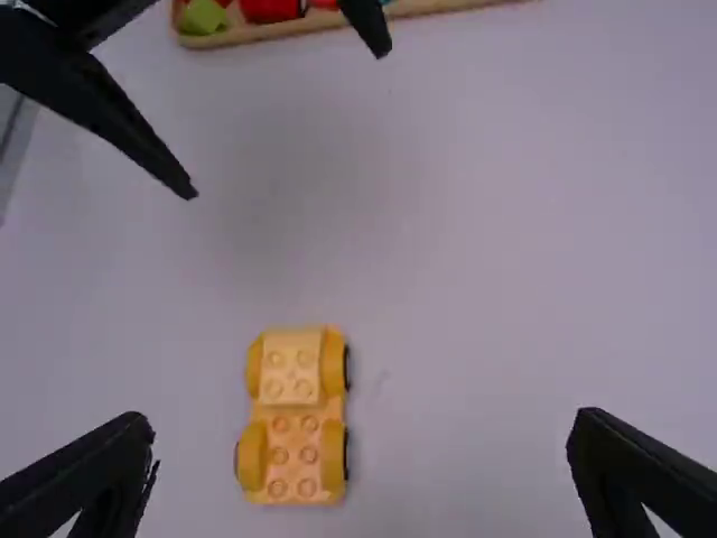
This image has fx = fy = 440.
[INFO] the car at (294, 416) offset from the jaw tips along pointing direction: 11 centimeters
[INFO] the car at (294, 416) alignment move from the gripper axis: 4 centimeters to the left, 10 centimeters down
